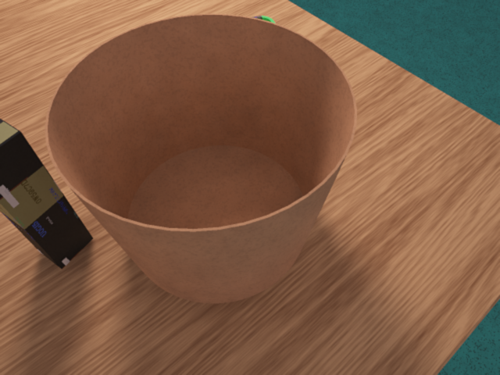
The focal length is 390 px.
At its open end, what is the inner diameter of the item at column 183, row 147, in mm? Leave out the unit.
168
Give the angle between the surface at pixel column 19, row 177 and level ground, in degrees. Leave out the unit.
90
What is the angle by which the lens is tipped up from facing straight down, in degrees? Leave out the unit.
36
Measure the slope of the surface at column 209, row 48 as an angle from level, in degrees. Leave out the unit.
85
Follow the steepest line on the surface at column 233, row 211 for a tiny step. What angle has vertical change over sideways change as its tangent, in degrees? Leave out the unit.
0
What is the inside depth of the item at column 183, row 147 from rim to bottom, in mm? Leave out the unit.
121
